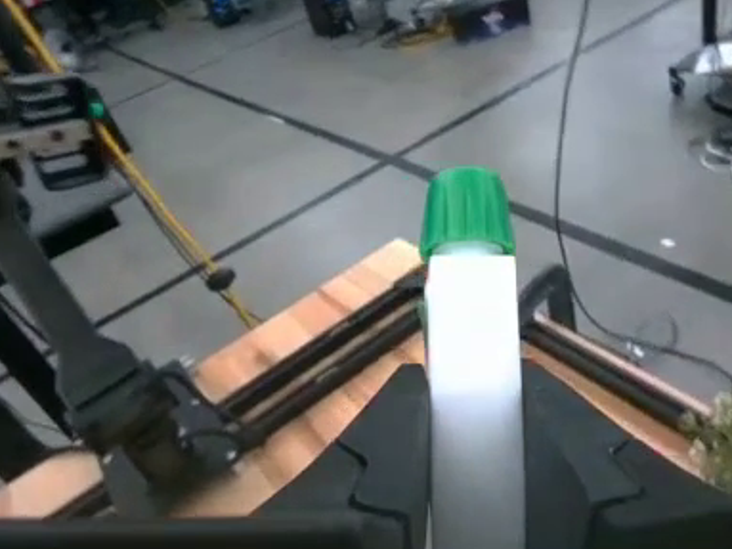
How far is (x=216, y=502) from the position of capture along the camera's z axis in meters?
0.608

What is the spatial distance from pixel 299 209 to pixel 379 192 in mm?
405

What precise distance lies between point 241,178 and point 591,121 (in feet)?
6.198

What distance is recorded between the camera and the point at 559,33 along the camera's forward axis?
12.929 ft

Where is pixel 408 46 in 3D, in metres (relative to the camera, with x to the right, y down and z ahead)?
(0.316, -1.688, 4.617)

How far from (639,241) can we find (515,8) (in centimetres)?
274.1

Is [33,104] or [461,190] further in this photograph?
[33,104]

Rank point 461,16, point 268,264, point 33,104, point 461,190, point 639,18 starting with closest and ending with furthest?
point 461,190 → point 33,104 → point 268,264 → point 639,18 → point 461,16

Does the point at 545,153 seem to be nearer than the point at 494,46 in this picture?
Yes

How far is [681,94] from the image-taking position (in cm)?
283.1

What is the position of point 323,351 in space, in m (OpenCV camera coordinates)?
(-0.048, 0.088, 0.721)

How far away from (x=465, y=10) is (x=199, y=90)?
2.291 metres

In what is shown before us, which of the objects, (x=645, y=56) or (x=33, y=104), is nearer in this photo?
(x=33, y=104)

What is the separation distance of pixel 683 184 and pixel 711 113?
0.580 meters

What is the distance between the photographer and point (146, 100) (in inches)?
210.73

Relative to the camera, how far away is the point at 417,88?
3881 mm

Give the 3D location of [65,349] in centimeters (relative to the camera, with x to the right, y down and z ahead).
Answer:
(-26.5, 6.6, 56.3)

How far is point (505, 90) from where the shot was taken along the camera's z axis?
11.386 feet

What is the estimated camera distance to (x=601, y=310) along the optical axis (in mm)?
1884

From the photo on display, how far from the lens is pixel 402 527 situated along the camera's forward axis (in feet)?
0.180

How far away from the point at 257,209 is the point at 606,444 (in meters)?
3.176

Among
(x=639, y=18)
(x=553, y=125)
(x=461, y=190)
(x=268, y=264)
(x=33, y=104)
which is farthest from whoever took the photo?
(x=639, y=18)

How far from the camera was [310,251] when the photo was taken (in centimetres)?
269.6
